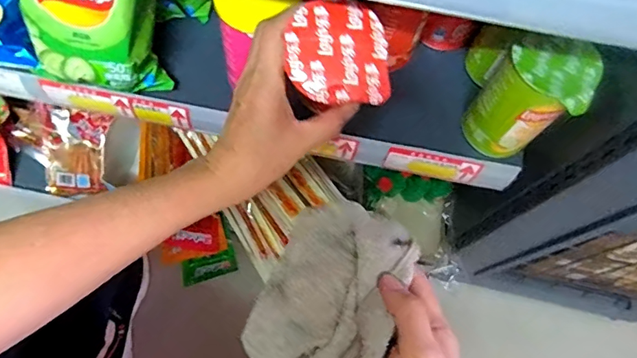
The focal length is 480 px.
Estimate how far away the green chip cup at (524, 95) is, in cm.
42.0
